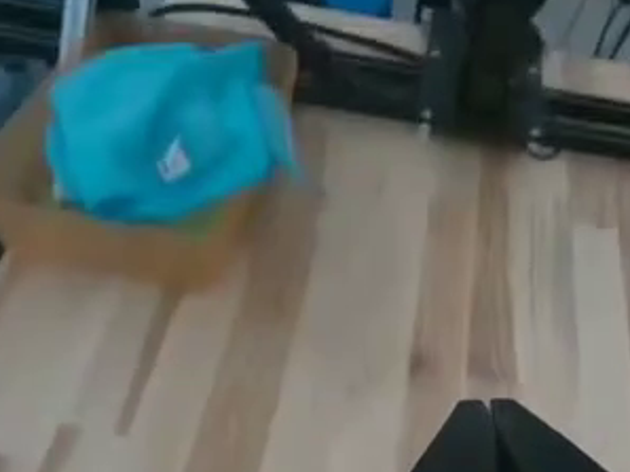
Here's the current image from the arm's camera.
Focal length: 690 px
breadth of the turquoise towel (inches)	6.6
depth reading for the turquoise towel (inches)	18.6
